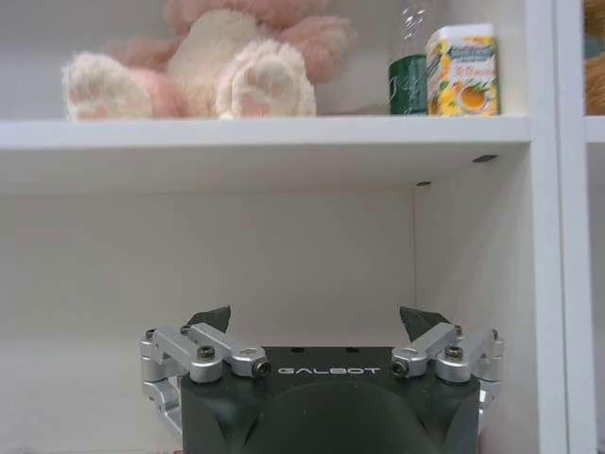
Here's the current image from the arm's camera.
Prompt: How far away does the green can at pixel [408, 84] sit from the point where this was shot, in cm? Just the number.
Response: 33

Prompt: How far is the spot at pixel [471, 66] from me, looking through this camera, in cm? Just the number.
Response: 27

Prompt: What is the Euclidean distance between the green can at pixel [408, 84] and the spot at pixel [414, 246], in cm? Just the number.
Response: 21

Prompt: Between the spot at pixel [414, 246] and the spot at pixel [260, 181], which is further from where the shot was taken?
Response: spot at pixel [414, 246]

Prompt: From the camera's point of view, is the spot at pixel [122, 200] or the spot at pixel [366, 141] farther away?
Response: spot at pixel [122, 200]

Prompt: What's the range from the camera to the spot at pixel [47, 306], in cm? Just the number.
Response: 47

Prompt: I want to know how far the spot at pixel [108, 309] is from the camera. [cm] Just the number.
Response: 47

